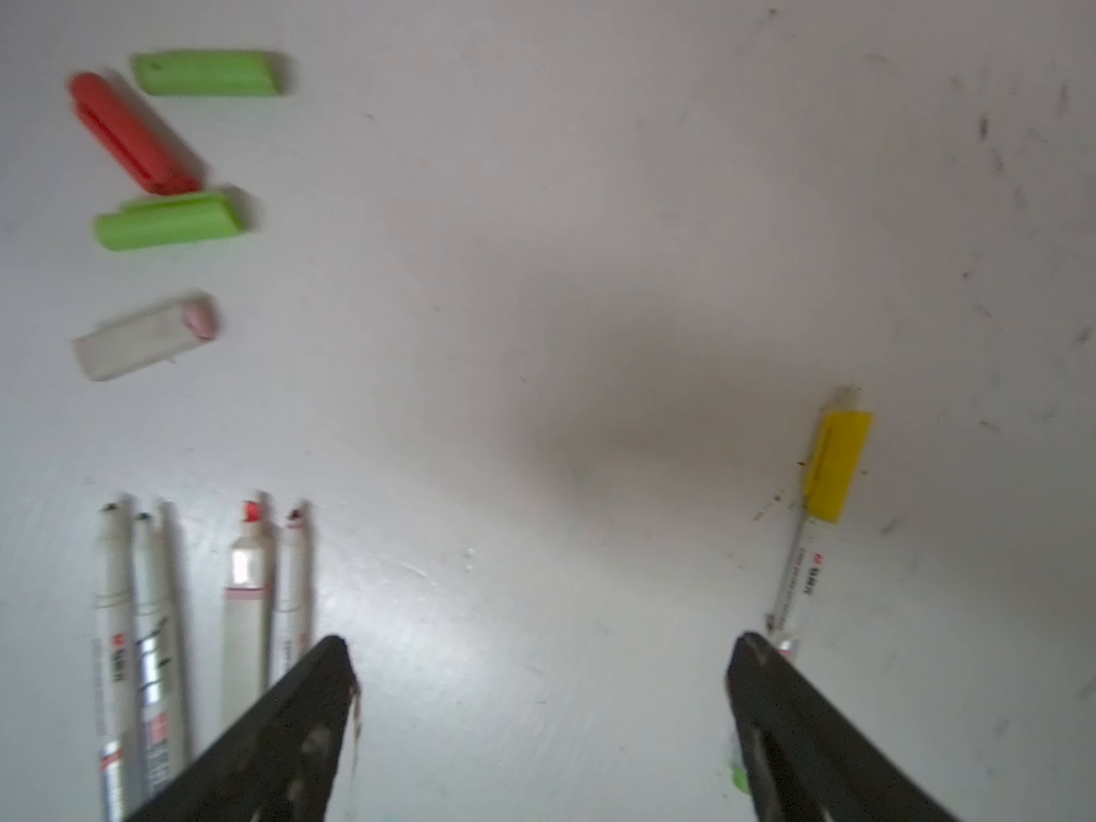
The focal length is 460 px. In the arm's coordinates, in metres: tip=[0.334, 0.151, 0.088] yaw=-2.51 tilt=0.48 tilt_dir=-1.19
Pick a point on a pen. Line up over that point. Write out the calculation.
Pen: at (115, 680)
Spot straight below the gripper: (507, 547)
Error right in the picture: about -0.134 m
Error up in the picture: about -0.039 m
Picture right, in the arm's axes = (cos(yaw), sin(yaw)) = (cos(-2.51), sin(-2.51)) = (-0.807, -0.590)
Picture up, in the arm's axes = (-sin(yaw), cos(yaw)) = (0.590, -0.807)
Move = error right * picture right + error up * picture up = -0.134 * (-0.807, -0.590) + (-0.039) * (0.590, -0.807) = (0.085, 0.111) m
Goal = tip + move = (0.334, 0.151) + (0.085, 0.111) = (0.419, 0.262) m
Distance to move = sqrt(0.085^2 + 0.111^2) = 0.140 m
Lined up before the move (within 0.02 m)? 0.140 >= 0.02, so no
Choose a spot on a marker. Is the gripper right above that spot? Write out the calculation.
Marker: at (288, 643)
Spot straight below the gripper: (507, 547)
Error right in the picture: about -0.078 m
Error up in the picture: about -0.030 m
Picture right, in the arm's axes = (cos(yaw), sin(yaw)) = (cos(-2.51), sin(-2.51)) = (-0.807, -0.590)
Picture up, in the arm's axes = (-sin(yaw), cos(yaw)) = (0.590, -0.807)
Move = error right * picture right + error up * picture up = -0.078 * (-0.807, -0.590) + (-0.030) * (0.590, -0.807) = (0.045, 0.070) m
Goal = tip + move = (0.334, 0.151) + (0.045, 0.070) = (0.379, 0.221) m
Distance to move = sqrt(0.045^2 + 0.070^2) = 0.083 m
Lined up (within 0.02 m)? 0.083 >= 0.02, so no
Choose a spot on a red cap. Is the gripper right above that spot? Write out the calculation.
Red cap: at (156, 169)
Spot straight below the gripper: (507, 547)
Error right in the picture: about -0.116 m
Error up in the picture: about 0.121 m
Picture right, in the arm's axes = (cos(yaw), sin(yaw)) = (cos(-2.51), sin(-2.51)) = (-0.807, -0.590)
Picture up, in the arm's axes = (-sin(yaw), cos(yaw)) = (0.590, -0.807)
Move = error right * picture right + error up * picture up = -0.116 * (-0.807, -0.590) + 0.121 * (0.590, -0.807) = (0.165, -0.029) m
Goal = tip + move = (0.334, 0.151) + (0.165, -0.029) = (0.499, 0.122) m
Distance to move = sqrt(0.165^2 + (-0.029)^2) = 0.168 m
Lined up (within 0.02 m)? 0.168 >= 0.02, so no
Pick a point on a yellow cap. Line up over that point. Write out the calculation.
Yellow cap: at (832, 466)
Spot straight below the gripper: (507, 547)
Error right in the picture: about 0.124 m
Error up in the picture: about 0.029 m
Picture right, in the arm's axes = (cos(yaw), sin(yaw)) = (cos(-2.51), sin(-2.51)) = (-0.807, -0.590)
Picture up, in the arm's axes = (-sin(yaw), cos(yaw)) = (0.590, -0.807)
Move = error right * picture right + error up * picture up = 0.124 * (-0.807, -0.590) + 0.029 * (0.590, -0.807) = (-0.083, -0.097) m
Goal = tip + move = (0.334, 0.151) + (-0.083, -0.097) = (0.251, 0.054) m
Distance to move = sqrt((-0.083)^2 + (-0.097)^2) = 0.128 m
Lined up before the move (within 0.02 m)? 0.128 >= 0.02, so no
